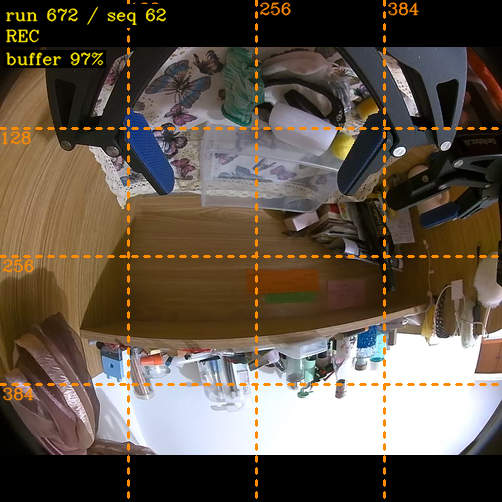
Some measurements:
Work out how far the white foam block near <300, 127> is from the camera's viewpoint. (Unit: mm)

~179 mm

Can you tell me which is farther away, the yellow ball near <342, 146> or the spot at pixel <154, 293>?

The spot at pixel <154, 293>

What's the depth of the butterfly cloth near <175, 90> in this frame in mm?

~188 mm

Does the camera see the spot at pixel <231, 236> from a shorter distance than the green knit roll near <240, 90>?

No

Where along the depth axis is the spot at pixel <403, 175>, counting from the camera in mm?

~383 mm

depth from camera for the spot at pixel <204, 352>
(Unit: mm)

~265 mm

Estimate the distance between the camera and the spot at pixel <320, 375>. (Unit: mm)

~387 mm

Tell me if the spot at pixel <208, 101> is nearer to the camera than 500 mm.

Yes

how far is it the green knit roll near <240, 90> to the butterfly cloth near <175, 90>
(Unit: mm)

~112 mm

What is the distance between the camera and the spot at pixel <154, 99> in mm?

~193 mm

